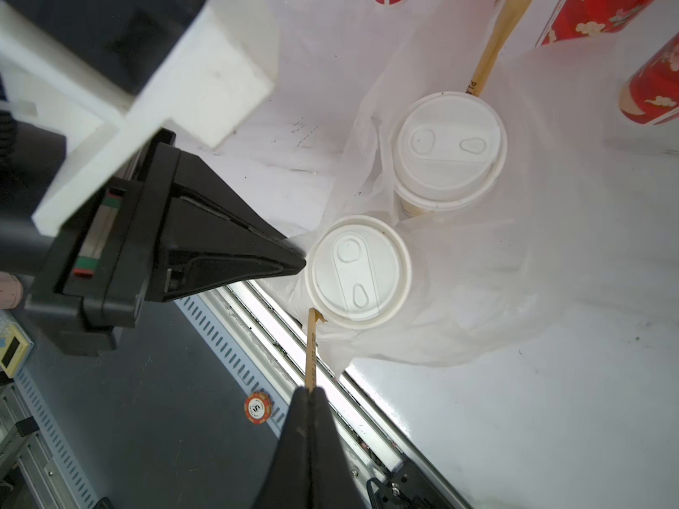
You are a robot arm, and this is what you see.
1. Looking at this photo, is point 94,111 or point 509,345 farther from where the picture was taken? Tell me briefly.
I think point 509,345.
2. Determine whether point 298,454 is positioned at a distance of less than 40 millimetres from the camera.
no
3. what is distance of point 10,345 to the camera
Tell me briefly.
The depth is 498 millimetres.
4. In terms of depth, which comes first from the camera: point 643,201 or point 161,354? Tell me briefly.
Point 643,201, it seems.
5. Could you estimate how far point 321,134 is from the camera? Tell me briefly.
Estimated at 432 millimetres.
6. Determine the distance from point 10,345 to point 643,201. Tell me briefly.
Estimated: 1030 millimetres.
